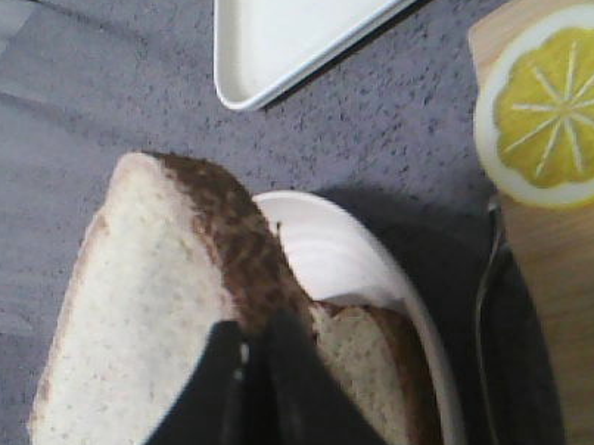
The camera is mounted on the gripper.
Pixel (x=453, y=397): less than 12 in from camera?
yep
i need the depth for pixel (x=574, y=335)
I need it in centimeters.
19.6 cm
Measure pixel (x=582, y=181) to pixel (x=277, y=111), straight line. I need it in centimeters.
18.2 cm
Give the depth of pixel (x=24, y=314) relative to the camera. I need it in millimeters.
581 mm
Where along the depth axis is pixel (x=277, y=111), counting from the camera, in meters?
0.354 m
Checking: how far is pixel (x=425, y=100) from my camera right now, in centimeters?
27.8 cm
